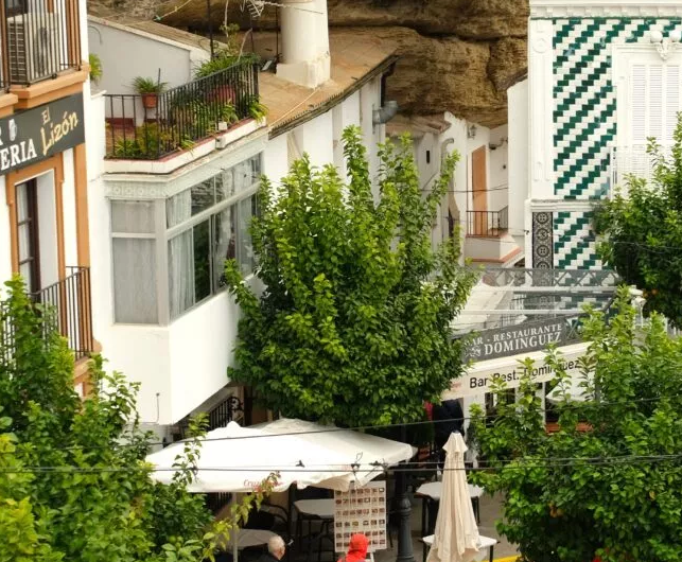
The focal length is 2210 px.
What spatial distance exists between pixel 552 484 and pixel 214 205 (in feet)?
23.8

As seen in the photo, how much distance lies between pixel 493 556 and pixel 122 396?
24.5 ft

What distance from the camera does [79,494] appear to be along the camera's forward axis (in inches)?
614

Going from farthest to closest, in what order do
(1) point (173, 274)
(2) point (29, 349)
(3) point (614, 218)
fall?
1. (3) point (614, 218)
2. (1) point (173, 274)
3. (2) point (29, 349)

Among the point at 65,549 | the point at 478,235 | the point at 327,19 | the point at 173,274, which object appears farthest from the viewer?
the point at 478,235

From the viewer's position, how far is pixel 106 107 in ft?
86.2

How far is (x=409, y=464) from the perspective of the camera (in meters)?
26.7

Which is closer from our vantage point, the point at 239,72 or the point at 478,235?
the point at 239,72

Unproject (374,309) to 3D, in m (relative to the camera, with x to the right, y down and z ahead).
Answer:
(0.38, 0.31, 24.69)

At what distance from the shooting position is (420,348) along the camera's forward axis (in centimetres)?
2495

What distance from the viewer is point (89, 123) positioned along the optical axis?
76.3ft

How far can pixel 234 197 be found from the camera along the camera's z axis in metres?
26.2

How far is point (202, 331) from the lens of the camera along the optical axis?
24.9 m

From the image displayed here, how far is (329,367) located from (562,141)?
7516mm

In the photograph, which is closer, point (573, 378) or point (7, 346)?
point (7, 346)

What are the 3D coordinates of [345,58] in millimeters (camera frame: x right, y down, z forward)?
(67, -3499, 34757)

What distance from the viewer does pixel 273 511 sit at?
86.8 feet

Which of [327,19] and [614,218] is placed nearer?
[614,218]

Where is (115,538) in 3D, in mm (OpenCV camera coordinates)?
(-1541, 1756, 15117)

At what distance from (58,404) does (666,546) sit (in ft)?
17.6

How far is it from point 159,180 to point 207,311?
1.98m

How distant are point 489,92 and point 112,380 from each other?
2018 cm

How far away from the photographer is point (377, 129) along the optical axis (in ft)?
119
